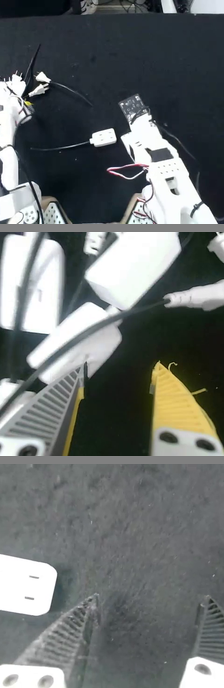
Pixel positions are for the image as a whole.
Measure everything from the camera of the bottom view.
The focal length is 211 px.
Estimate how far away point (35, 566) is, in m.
0.12
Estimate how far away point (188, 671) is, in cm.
7.5
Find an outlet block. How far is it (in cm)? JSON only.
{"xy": [10, 583], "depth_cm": 12.1}
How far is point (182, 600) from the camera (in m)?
0.15
